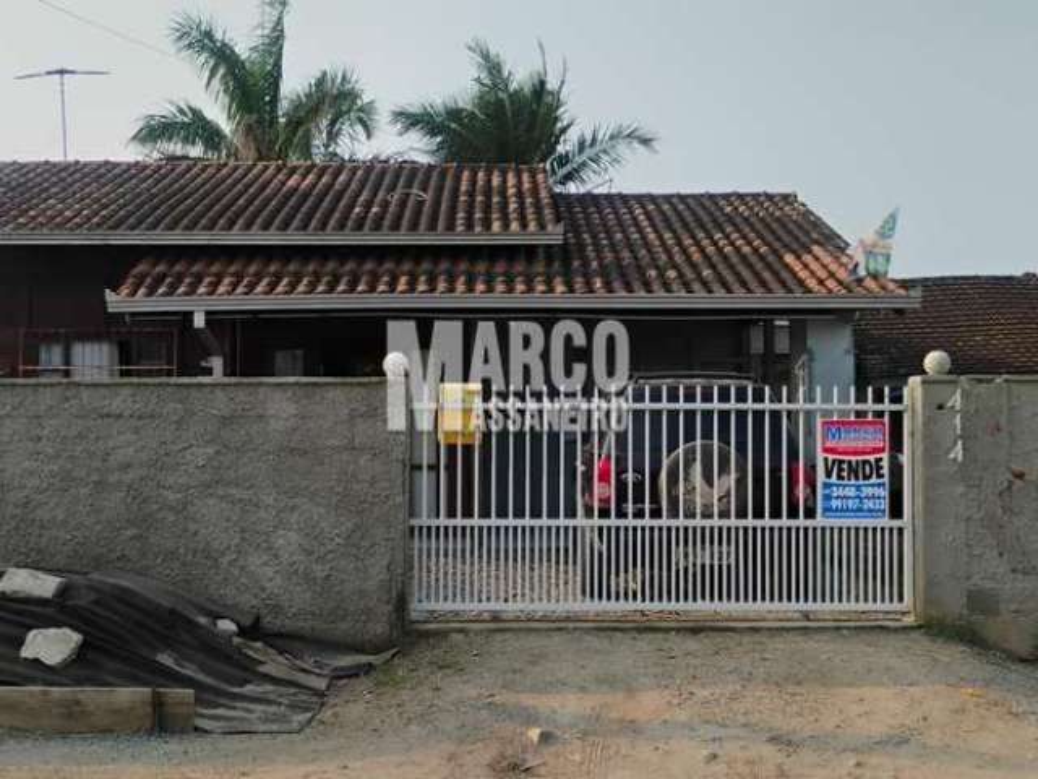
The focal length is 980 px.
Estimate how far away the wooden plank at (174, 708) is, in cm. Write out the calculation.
Edge pixels: (174, 688), (174, 733)
True span ≈ 23.0 cm
Apparent span = 733 - 688 = 45 px
Distance = focal length * true span / apparent span = 980 * 23.0 / 45 = 500.9 cm
